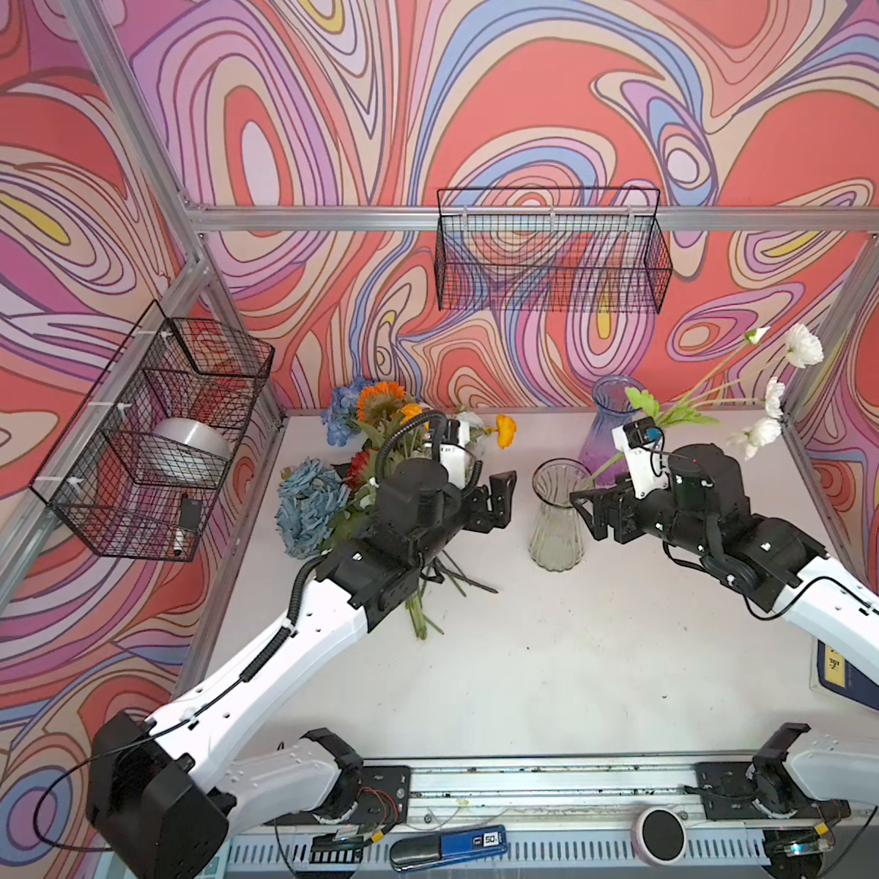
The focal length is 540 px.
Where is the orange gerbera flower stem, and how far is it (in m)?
(375, 401), 0.995 m
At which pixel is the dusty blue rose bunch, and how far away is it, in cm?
(310, 499), 90.9 cm
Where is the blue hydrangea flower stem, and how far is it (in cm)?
(339, 417), 112.6 cm
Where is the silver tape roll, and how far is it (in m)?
(182, 450), 0.708 m
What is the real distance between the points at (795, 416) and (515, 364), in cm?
68.8
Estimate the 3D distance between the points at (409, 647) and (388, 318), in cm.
64.3
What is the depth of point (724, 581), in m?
0.54
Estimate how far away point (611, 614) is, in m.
0.93
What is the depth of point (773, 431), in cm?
66.5
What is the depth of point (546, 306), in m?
1.09
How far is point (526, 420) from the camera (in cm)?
127.9
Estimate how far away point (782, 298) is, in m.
1.08
